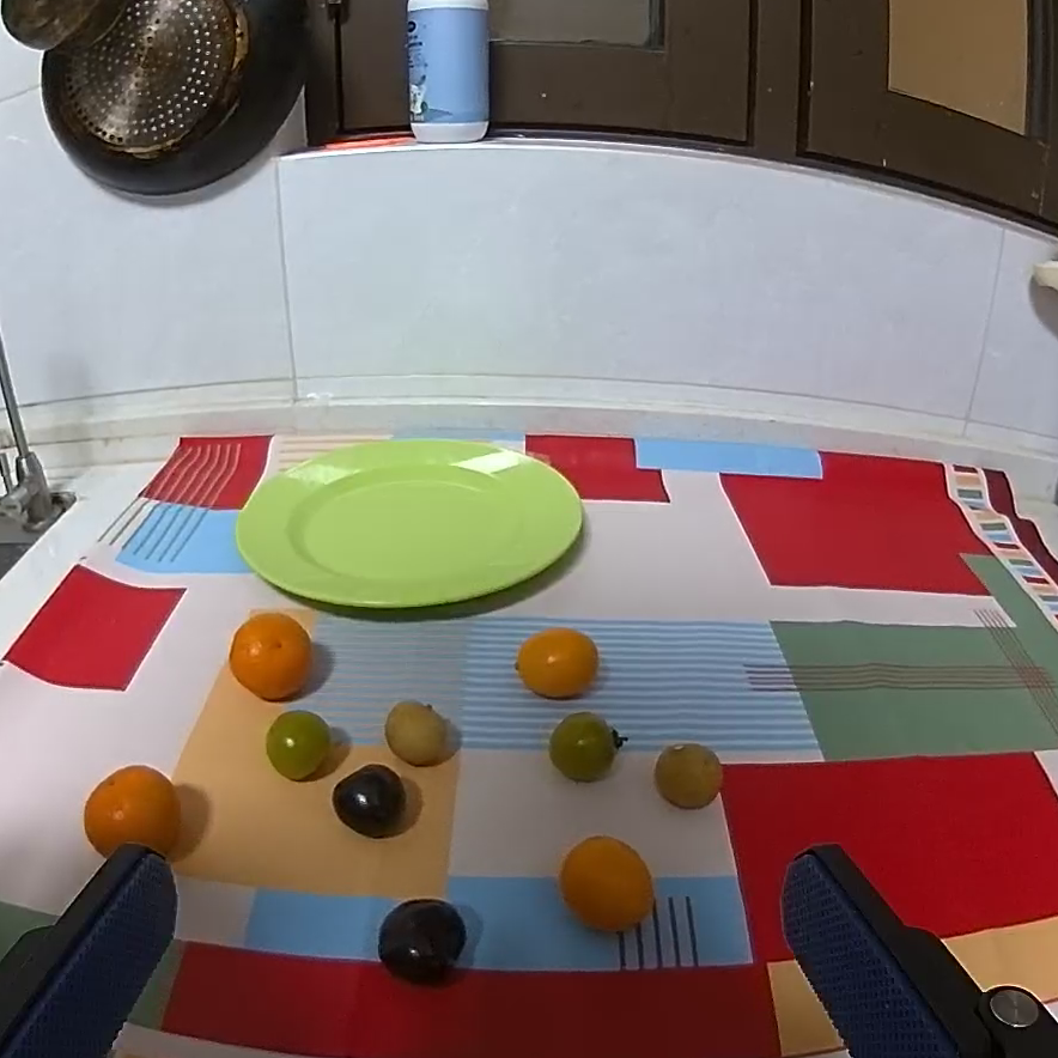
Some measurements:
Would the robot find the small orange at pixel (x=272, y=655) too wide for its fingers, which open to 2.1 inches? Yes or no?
No
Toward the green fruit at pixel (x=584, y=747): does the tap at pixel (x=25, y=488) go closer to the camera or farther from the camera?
closer
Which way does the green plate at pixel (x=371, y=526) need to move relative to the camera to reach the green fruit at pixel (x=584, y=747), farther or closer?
closer
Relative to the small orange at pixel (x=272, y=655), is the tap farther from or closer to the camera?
farther
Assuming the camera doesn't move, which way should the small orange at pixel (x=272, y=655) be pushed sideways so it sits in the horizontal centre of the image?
right
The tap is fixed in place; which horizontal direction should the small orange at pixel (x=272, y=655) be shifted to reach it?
left
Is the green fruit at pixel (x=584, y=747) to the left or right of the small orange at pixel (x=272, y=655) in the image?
right
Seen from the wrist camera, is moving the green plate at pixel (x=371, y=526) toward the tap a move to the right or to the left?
left
